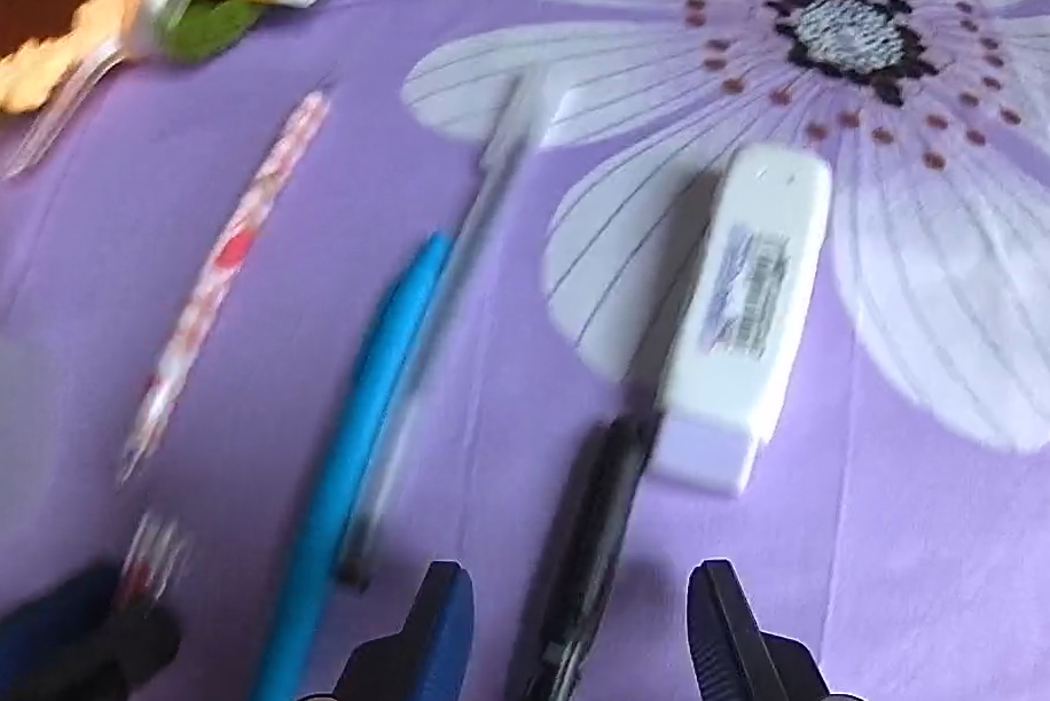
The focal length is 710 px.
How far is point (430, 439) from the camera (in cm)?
15.4
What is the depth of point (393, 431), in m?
0.154
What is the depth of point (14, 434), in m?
0.176
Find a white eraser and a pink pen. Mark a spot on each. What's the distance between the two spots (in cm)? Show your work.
White eraser: pixel (745, 320), depth ~ 13.6 cm
Pink pen: pixel (229, 252), depth ~ 17.7 cm
Offset across the image ~ 13.3 cm
Depth offset = 17.7 - 13.6 = 4.1 cm
Straight-line distance = sqrt(offset across the image**2 + depth offset**2) = sqrt(13.3**2 + 4.1**2) = 13.9 cm
